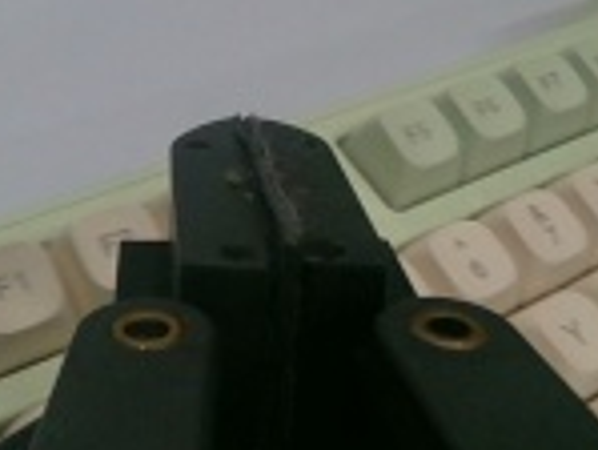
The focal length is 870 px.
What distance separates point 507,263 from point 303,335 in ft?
0.29

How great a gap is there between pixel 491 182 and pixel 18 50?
0.12m

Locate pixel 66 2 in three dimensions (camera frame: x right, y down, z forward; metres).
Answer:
(-0.066, -0.063, 0.237)

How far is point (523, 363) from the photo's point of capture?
0.07 m

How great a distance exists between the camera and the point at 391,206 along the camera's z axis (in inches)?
6.76

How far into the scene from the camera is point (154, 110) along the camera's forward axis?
0.22m

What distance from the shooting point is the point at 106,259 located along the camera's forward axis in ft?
0.44

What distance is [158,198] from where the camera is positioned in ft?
0.47

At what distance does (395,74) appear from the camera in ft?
0.82

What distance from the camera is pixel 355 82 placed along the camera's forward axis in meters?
0.24

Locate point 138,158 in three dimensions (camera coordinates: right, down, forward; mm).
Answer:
(-39, -16, 205)

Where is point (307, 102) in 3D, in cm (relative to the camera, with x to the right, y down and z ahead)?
(0.1, -3.2, 23.2)

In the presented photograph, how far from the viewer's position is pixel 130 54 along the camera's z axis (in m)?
0.23

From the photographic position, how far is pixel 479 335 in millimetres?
77

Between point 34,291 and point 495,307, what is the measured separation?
79 mm

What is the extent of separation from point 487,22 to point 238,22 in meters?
0.08
